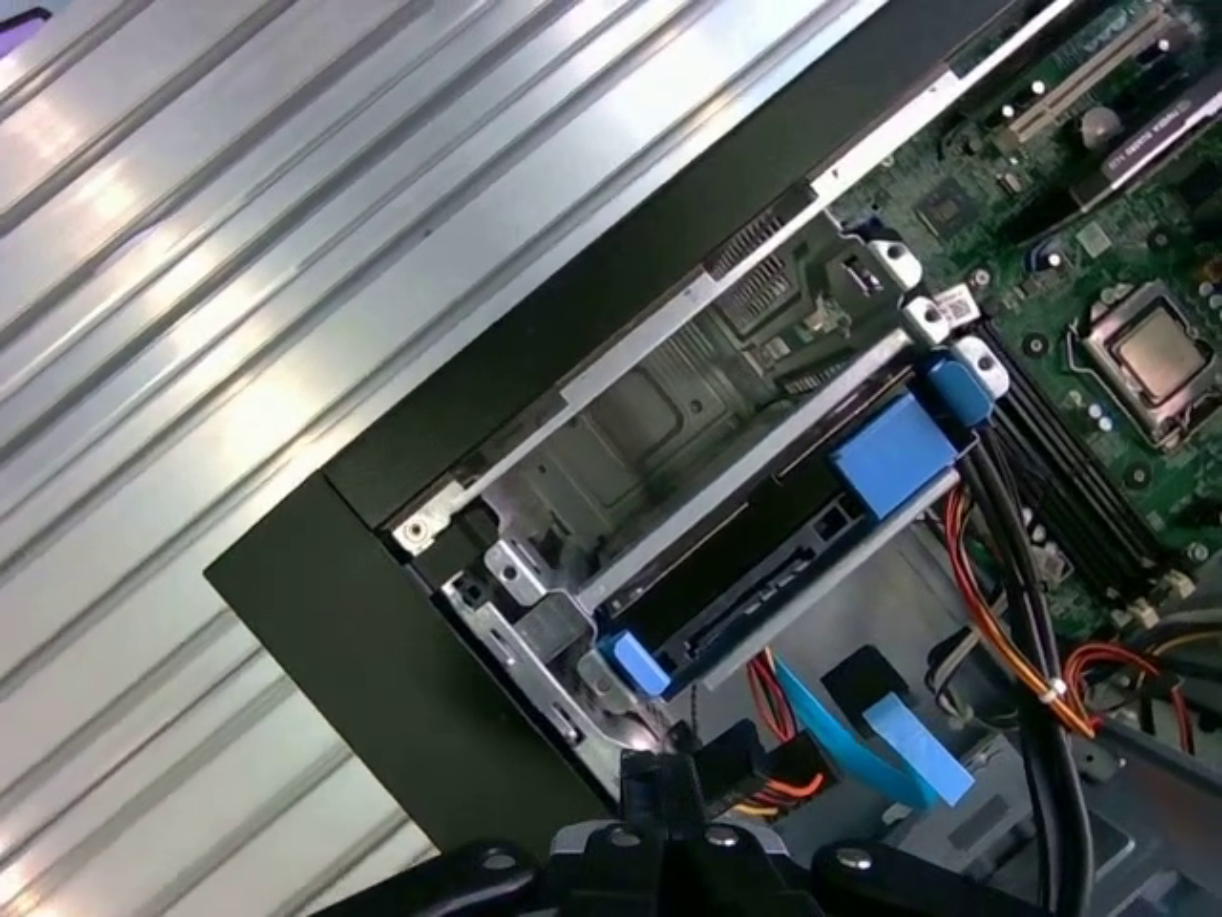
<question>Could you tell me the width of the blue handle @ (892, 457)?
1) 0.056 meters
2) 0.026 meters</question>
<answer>2</answer>
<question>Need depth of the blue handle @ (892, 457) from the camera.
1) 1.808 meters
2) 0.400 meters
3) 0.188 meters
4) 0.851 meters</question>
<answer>3</answer>
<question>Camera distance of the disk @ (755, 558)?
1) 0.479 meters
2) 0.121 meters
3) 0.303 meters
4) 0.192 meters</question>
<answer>4</answer>
